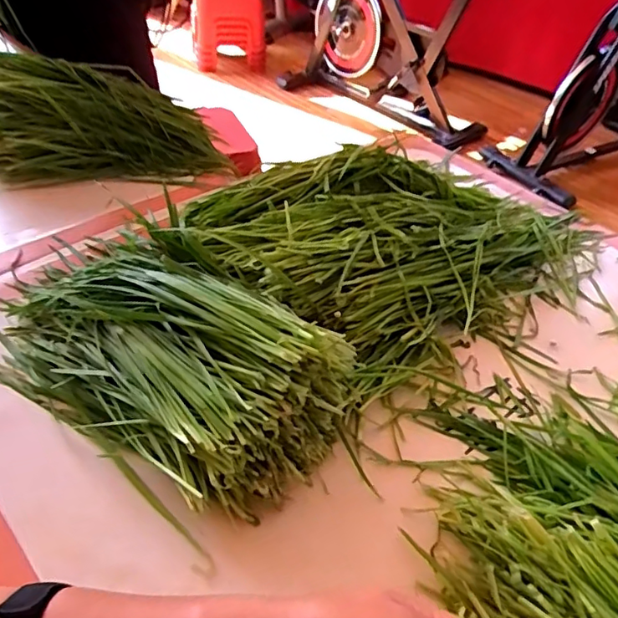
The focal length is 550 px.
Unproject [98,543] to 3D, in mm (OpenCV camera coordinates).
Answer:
(-150, 168, 375)

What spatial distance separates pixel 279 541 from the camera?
38.8 centimetres

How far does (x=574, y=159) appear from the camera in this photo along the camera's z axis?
2432mm

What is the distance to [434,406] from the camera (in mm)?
488

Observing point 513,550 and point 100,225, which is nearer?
point 513,550

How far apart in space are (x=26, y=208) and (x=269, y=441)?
48.7 centimetres

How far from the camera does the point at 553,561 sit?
1.166 feet

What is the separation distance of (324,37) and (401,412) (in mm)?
2539

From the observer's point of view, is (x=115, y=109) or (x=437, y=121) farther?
(x=437, y=121)

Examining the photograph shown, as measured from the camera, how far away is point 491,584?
35.6cm

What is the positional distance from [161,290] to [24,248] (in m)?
0.249

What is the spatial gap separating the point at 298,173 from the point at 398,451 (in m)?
0.342

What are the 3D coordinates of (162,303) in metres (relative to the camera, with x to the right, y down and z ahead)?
(-0.117, -0.004, 0.437)

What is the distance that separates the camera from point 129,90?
2.514 feet

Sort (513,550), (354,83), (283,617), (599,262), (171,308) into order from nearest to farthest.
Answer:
(283,617), (513,550), (171,308), (599,262), (354,83)

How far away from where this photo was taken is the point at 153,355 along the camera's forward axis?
425 mm

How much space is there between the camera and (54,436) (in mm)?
433

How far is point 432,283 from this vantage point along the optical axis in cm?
55.8

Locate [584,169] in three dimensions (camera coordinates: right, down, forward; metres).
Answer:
(1.202, -0.604, 2.459)

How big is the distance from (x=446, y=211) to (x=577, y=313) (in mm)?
185

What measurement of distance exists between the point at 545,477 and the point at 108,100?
0.673m

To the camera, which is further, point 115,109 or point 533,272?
point 115,109

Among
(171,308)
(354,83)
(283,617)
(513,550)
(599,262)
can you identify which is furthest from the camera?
(354,83)
